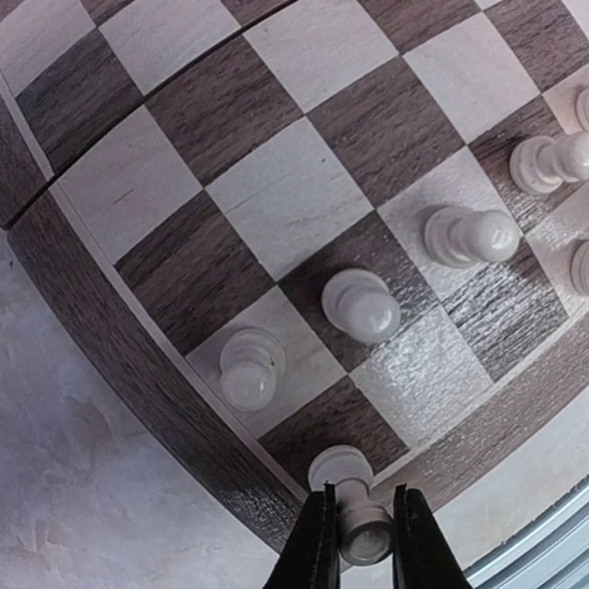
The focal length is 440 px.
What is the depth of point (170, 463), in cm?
13.4
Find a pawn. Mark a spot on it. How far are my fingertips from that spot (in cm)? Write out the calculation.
Where the fingertips would meet: at (363, 508), depth ≈ 9.4 cm
Pawn: at (358, 302), depth ≈ 10.1 cm
Forward = object depth - fingertip depth = 10.1 - 9.4 = 0.7 cm
Right of the fingertips ≈ -0.1 cm
Down from the fingertips ≈ -4.8 cm
Straight-line distance = √(forward² + right² + down²) = √(0.7² + (-0.1)² + (-4.8)²) = 4.9 cm
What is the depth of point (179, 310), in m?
0.10
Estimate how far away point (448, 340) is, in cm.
11.7
